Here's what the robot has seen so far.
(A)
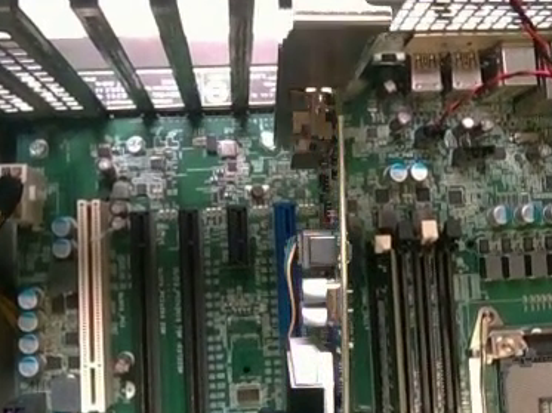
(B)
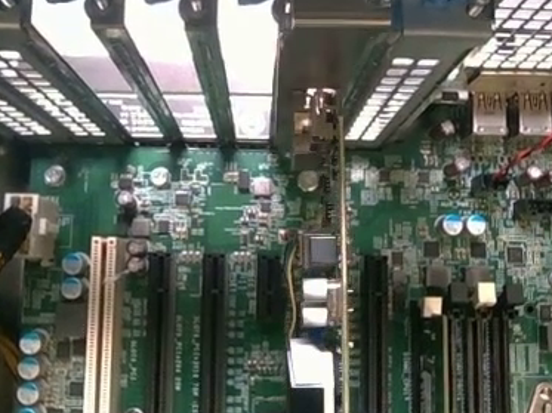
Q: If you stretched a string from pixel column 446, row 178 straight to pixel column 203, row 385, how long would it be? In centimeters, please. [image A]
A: 14
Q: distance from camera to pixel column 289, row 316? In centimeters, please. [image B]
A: 23
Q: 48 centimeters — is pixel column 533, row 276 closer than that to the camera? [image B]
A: yes
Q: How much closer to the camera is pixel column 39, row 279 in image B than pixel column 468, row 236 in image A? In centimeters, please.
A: 4
